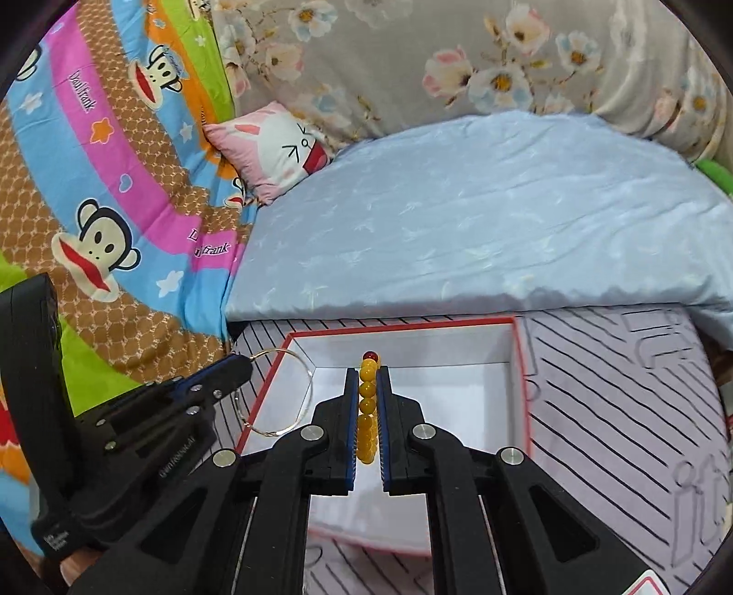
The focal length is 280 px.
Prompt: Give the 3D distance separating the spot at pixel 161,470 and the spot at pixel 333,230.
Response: Approximately 47.2 cm

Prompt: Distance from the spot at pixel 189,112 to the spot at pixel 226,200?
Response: Approximately 31.4 cm

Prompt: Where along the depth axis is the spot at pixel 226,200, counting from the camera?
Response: Approximately 66.6 cm

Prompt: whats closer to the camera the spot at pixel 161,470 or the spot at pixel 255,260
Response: The spot at pixel 161,470

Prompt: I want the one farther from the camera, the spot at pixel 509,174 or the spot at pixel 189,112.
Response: The spot at pixel 189,112

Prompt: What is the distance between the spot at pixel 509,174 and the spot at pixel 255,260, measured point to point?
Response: Approximately 53.6 cm

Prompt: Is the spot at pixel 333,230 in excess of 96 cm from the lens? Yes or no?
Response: No

